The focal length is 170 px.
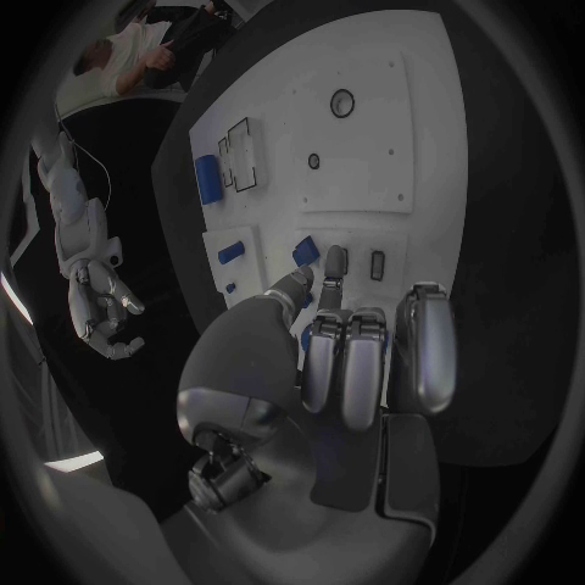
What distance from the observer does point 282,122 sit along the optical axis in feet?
0.462

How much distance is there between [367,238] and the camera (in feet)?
0.459

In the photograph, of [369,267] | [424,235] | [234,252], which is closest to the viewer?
[424,235]

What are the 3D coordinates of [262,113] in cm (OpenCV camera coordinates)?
(-3.8, -16.6, 14.7)

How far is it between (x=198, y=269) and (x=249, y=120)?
342 mm

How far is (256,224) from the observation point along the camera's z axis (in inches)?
8.56

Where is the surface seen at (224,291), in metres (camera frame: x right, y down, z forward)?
(-0.139, -0.003, 0.311)

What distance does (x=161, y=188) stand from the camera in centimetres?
37.9

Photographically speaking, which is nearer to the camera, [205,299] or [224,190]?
[224,190]

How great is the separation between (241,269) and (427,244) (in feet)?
0.794

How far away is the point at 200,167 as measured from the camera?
193 mm

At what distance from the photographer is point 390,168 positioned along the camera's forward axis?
0.106 metres

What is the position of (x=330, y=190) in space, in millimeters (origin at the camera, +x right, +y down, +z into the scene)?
(33, -76, 141)

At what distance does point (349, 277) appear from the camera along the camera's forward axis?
0.164 metres

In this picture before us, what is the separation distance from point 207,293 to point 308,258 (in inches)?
13.47

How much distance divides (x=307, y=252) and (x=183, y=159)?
1.098 ft

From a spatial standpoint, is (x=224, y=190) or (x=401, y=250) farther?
(x=224, y=190)

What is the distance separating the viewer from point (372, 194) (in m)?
0.122

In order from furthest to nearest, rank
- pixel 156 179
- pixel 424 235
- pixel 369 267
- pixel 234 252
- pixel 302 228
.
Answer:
pixel 156 179 → pixel 234 252 → pixel 302 228 → pixel 369 267 → pixel 424 235

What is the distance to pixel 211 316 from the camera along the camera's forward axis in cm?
45.1

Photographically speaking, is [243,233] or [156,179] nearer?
[243,233]

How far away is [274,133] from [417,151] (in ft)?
0.467

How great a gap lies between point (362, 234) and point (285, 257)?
3.98 inches
